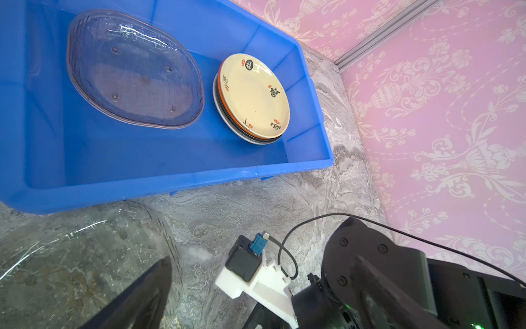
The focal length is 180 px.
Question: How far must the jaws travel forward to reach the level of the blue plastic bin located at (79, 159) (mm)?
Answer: 109mm

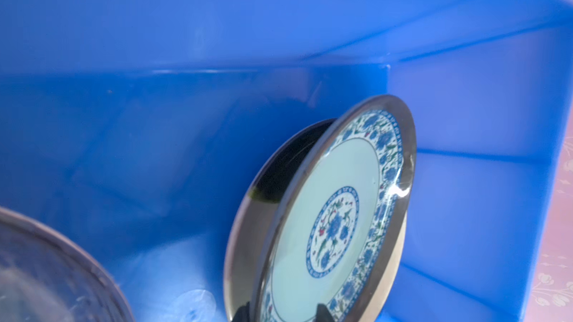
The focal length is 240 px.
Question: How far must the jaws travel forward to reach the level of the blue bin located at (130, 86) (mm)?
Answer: 33mm

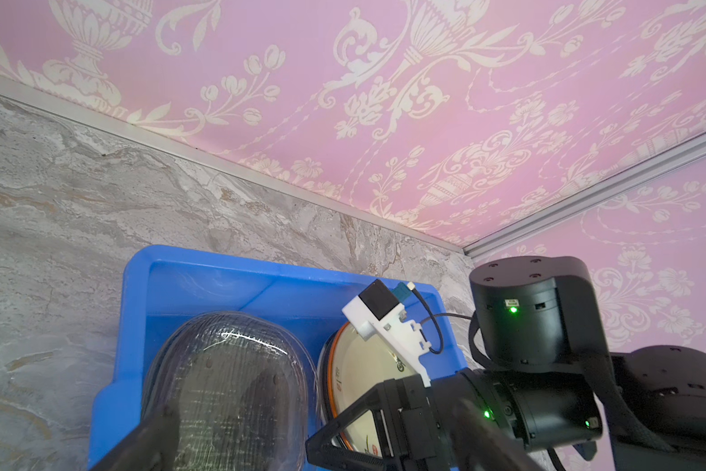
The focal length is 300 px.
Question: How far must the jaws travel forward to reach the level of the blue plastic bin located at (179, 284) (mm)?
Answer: 125mm

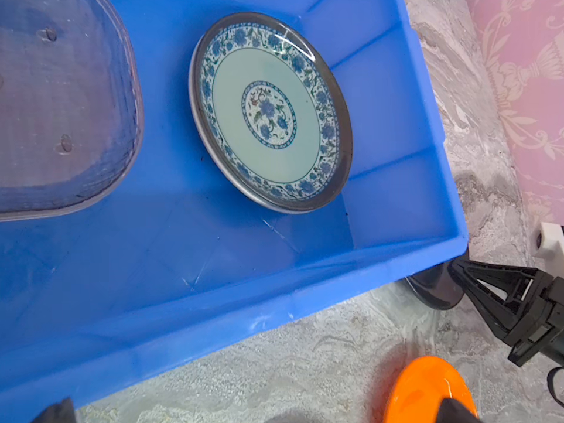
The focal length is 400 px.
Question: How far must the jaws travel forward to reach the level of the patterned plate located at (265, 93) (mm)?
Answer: 251mm

